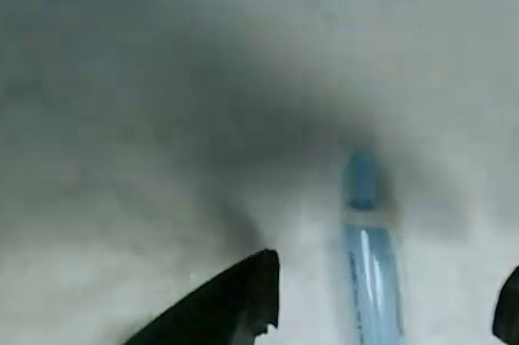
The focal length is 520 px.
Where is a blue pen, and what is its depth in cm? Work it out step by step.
Pixel: (374, 302)
Edges: (356, 316), (400, 312)
Apparent size = sqrt((400 - 356)**2 + (316 - 312)**2) = 44 px
Physical size ~ 1.3 cm
Distance = focal length * physical size / apparent size = 520 * 1.3 / 44 = 15.4 cm
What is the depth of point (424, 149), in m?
0.139
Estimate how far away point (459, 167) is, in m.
0.142
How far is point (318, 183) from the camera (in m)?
0.139
